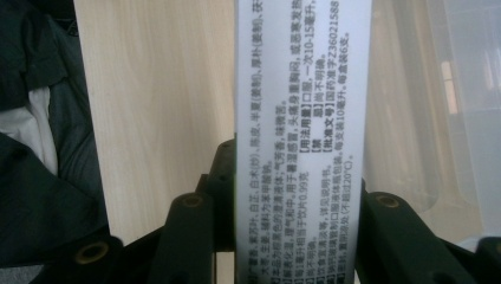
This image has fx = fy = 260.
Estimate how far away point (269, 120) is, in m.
0.063
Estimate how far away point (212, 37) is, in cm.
29.7
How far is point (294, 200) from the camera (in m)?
0.066
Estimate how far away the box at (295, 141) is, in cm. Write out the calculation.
True size: about 3.2 cm
Edges: (236, 141), (363, 141)
Size in pixels = 363 - 236 = 127 px
Distance from the camera = focal length * true size / size in pixels = 260 * 3.2 / 127 = 6.6 cm
